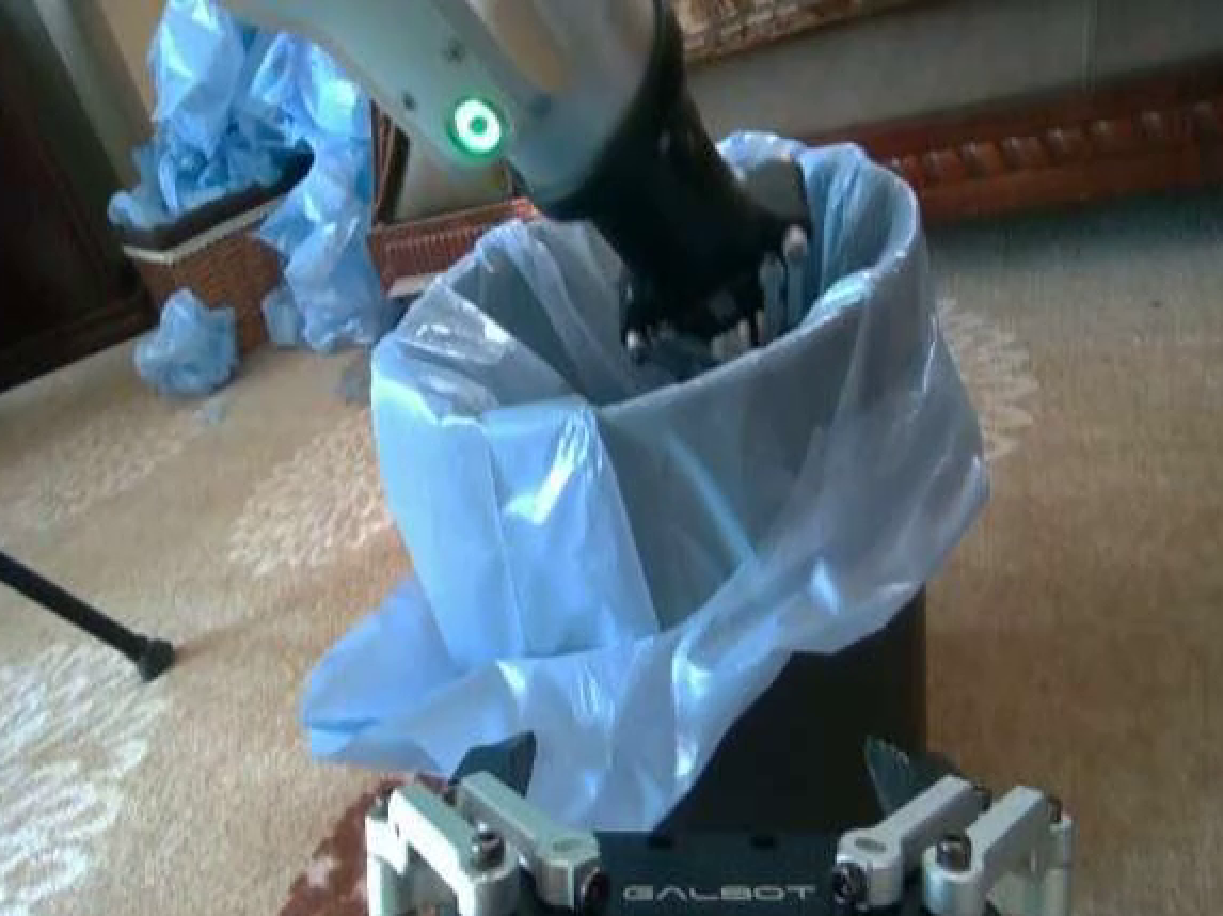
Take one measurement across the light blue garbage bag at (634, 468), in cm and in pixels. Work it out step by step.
Real span ≈ 20.8 cm
Opposite edges: (374, 414), (960, 536)
Apparent span = √((960 - 374)² + (536 - 414)²) = 599 px
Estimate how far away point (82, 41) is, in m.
1.79
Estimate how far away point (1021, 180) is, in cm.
71.5
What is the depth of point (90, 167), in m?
1.78
